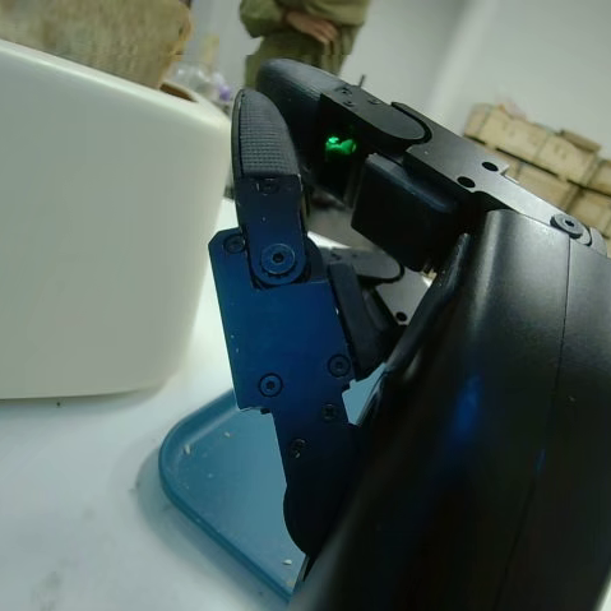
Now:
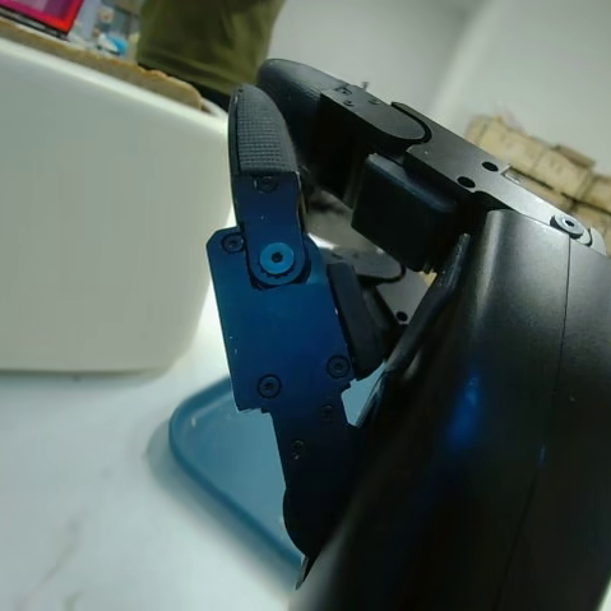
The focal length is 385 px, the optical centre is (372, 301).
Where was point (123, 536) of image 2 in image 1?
[107, 586]
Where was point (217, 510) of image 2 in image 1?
[213, 550]
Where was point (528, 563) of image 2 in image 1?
on the gripper
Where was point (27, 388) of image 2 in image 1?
[4, 419]
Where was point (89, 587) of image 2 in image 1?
out of view
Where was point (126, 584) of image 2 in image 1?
out of view
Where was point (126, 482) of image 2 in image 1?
[112, 522]
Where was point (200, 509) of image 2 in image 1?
[195, 549]
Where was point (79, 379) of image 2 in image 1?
[62, 406]
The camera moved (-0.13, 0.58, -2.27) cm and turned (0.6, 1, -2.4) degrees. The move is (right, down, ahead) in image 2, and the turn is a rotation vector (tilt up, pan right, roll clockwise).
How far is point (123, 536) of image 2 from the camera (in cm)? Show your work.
In image 1: (107, 586)
Lens distortion: too large to triangulate
Depth ≈ 17.0 cm
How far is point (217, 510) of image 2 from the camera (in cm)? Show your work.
In image 1: (213, 550)
Lens distortion: small
Corrected for the turn = (213, 550) rotated by (-0.6, -1, 2.4) degrees = (193, 551)
Shift in y = 551 - 510 = 41 px
Pixels from centre = 551 - 301 = 250 px
Depth = (focal length * move down - pixels from centre * move ahead) / shift = (385 * 0.58 - 250 * (-2.27)) / 41 = (223.3 - (-567.5)) / 41 = 790.8 / 41 = 19.3 cm
